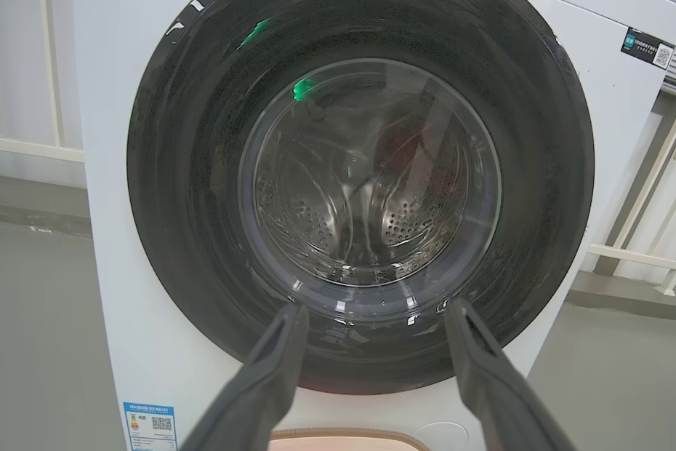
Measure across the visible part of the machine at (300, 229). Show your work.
True size ~ 49.1 cm
Edge pixels: (93, 229), (589, 229)
Size in pixels = 589 - 93 = 496 px
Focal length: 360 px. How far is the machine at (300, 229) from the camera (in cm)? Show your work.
Distance = focal length * true size / size in pixels = 360 * 49.1 / 496 = 35.6 cm
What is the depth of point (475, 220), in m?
0.399
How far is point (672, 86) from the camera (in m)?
0.844
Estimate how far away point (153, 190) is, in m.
0.299
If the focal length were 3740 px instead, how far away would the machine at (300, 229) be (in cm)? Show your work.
Distance = focal length * true size / size in pixels = 3740 * 49.1 / 496 = 370.2 cm
